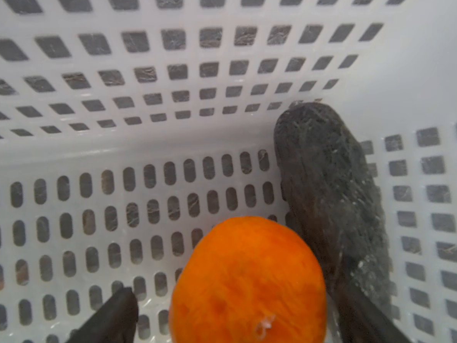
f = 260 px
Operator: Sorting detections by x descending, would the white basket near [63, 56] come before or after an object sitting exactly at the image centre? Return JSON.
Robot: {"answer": "after"}
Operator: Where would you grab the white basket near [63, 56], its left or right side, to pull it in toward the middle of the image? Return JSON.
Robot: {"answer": "right"}
